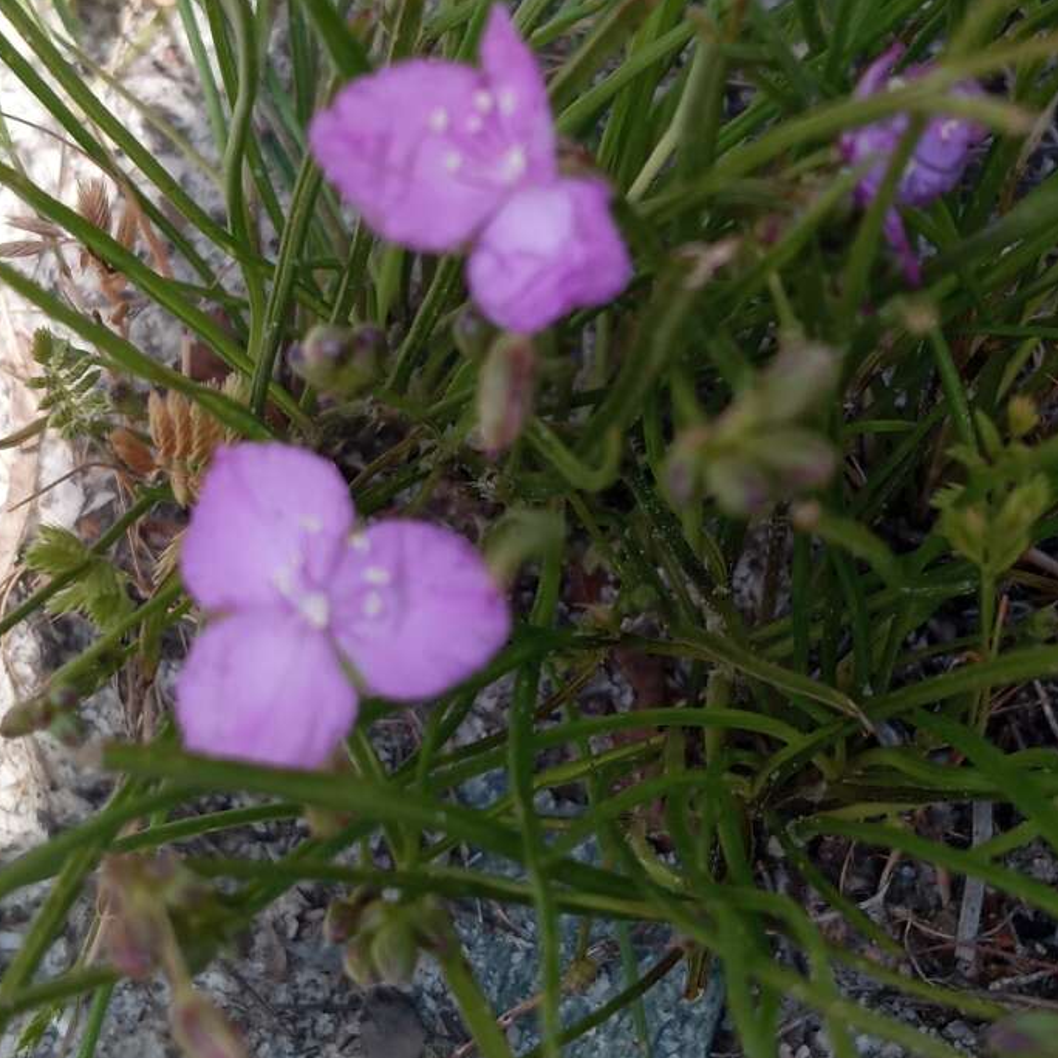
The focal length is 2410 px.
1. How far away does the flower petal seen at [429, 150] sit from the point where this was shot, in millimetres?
198mm
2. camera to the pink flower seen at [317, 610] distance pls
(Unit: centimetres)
20.1cm
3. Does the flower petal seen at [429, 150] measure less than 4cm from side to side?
Yes
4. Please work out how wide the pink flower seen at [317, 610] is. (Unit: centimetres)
2.6cm
